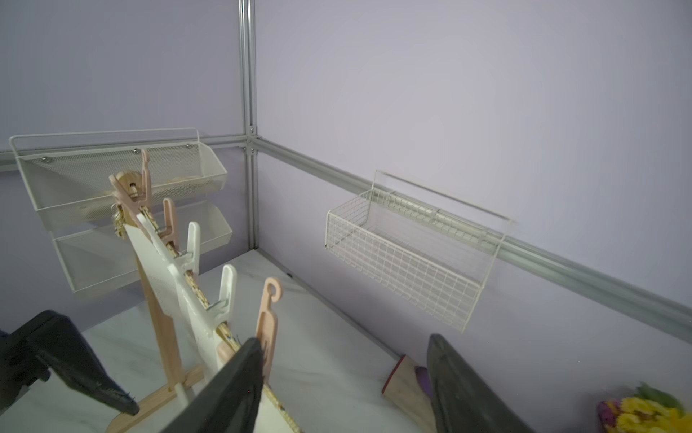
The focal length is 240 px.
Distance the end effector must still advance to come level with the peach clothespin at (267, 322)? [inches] approx. 1.5 inches
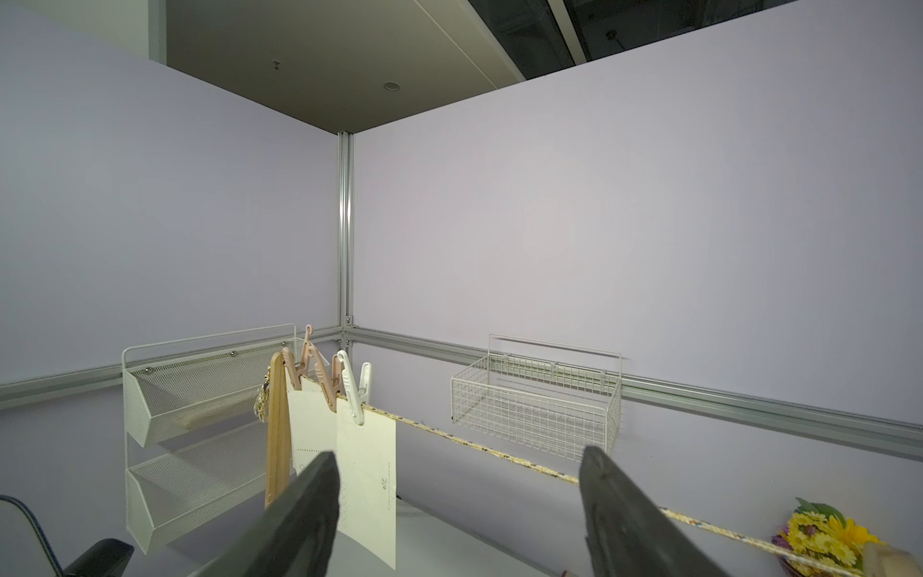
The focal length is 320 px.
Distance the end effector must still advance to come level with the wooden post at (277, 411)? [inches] approx. 10.1 inches
